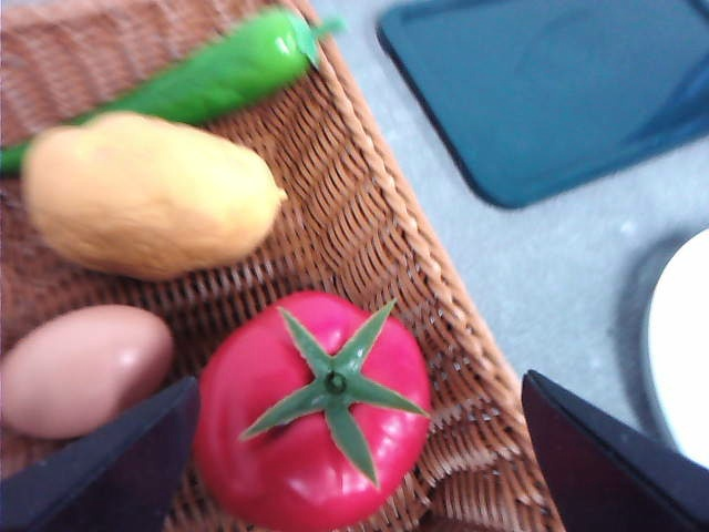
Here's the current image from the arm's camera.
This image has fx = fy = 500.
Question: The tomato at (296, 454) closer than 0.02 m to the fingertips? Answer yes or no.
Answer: No.

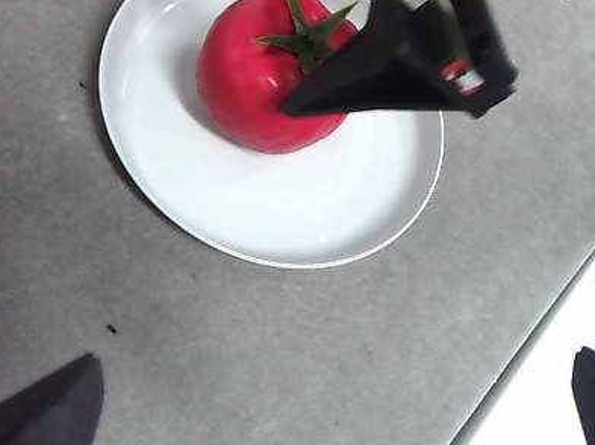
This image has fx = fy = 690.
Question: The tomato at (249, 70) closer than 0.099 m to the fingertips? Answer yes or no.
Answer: No.

